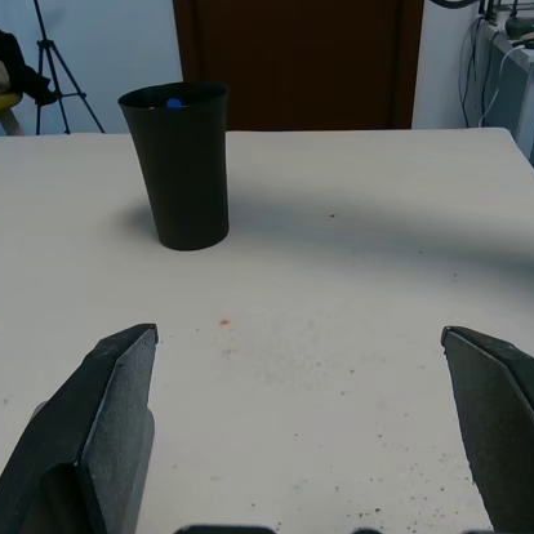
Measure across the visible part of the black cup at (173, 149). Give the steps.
True span ≈ 12.8 cm
Edge pixels: (173, 84), (173, 248)
Span in the image = 248 - 84 = 164 px
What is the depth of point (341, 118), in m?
2.02
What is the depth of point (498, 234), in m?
0.38
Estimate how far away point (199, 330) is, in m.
0.31
